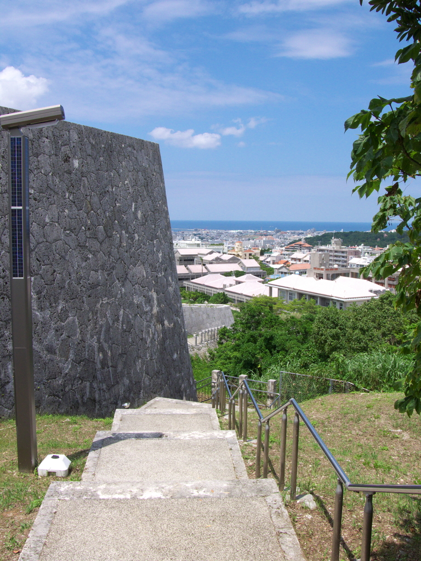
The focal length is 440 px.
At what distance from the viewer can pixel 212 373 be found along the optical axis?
12.1 m

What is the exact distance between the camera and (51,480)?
3629 mm

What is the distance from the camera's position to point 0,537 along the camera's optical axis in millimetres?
2766

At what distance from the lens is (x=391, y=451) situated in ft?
17.3

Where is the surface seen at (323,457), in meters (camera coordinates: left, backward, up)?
(-1.22, -4.75, -1.90)

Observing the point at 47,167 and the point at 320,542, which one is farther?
the point at 47,167

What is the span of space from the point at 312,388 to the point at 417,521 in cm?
690

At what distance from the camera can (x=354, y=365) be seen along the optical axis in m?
9.95

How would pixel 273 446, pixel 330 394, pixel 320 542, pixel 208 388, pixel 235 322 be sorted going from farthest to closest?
1. pixel 235 322
2. pixel 208 388
3. pixel 330 394
4. pixel 273 446
5. pixel 320 542

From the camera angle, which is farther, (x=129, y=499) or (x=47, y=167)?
(x=47, y=167)

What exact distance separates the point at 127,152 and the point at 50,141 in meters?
1.69

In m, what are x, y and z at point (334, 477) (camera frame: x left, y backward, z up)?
(-1.12, -4.01, -1.79)

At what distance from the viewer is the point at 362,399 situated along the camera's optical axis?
785 cm

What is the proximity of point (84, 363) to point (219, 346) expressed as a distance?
1246 centimetres

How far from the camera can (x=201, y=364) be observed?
20359 mm

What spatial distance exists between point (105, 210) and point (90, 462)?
4.18m

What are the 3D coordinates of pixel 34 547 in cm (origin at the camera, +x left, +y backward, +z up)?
(99, -249, -150)

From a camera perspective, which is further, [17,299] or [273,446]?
[273,446]

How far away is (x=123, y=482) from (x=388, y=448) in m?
3.57

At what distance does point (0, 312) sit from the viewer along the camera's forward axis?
5613mm

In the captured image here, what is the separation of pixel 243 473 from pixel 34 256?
3.93 m

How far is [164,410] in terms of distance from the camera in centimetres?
642

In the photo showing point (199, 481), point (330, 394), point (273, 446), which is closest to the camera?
point (199, 481)
